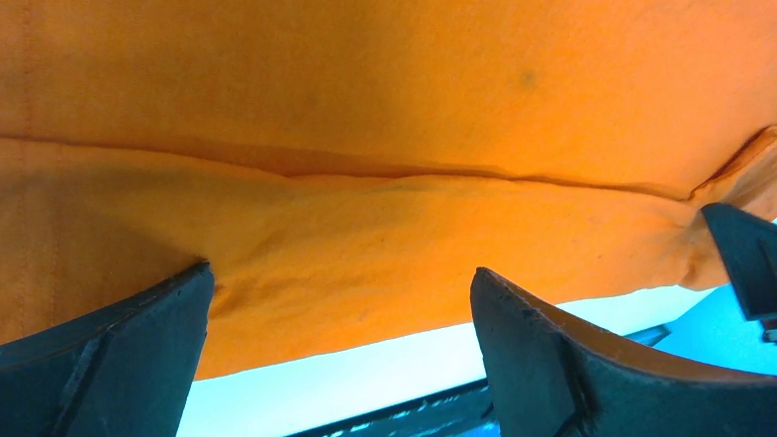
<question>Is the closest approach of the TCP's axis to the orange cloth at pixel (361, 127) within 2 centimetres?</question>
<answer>No.</answer>
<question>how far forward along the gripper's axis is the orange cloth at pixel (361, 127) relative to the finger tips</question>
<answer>Approximately 3.0 centimetres.</answer>
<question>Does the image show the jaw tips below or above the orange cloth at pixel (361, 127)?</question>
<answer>Below.</answer>
